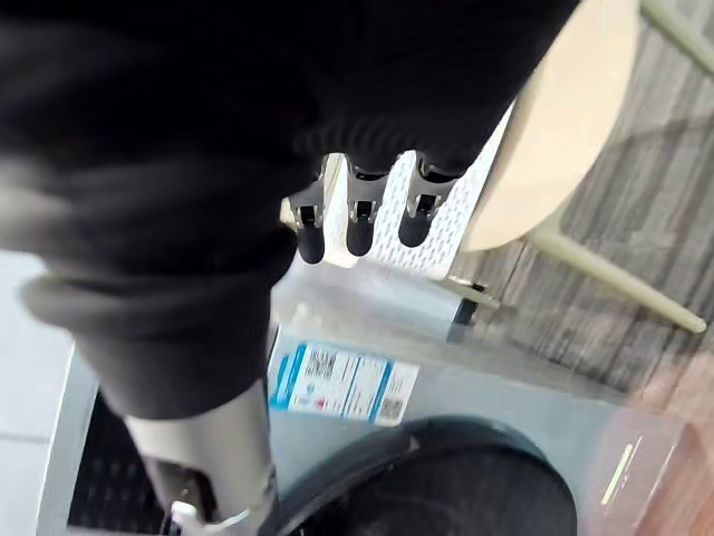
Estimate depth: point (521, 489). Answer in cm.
32.0
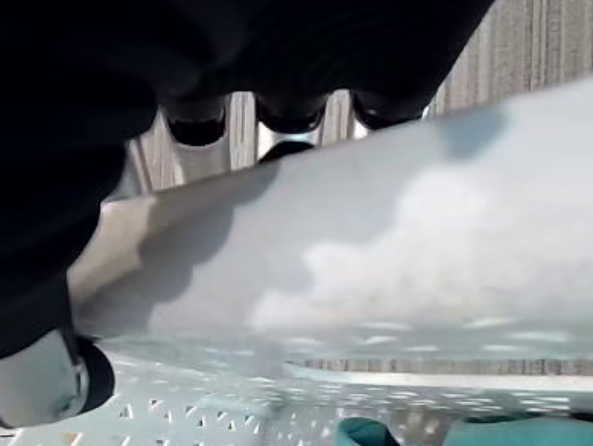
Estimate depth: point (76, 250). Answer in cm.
6.1
